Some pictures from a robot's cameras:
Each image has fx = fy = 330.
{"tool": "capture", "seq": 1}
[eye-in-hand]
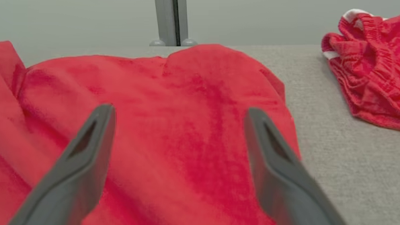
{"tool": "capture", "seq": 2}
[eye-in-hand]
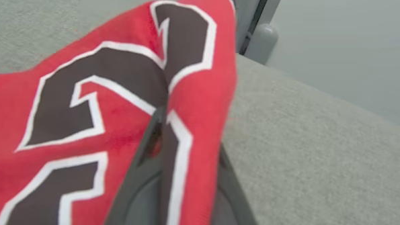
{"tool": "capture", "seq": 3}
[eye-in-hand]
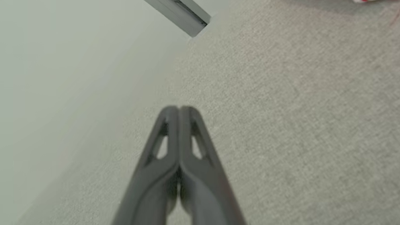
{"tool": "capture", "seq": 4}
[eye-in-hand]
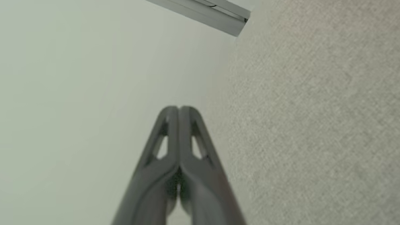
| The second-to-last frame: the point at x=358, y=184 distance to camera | 16.4 cm. |
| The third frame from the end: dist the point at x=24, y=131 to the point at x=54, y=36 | 10.6 cm. |
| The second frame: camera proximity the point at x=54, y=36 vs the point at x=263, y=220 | The point at x=263, y=220. |
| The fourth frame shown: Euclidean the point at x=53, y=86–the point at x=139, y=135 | 25.2 cm. |
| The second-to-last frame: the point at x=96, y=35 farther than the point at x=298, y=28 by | 45.0 cm. |
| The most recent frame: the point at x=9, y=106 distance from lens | 78.9 cm. |
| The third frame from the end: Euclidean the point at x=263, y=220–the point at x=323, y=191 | 4.6 cm. |
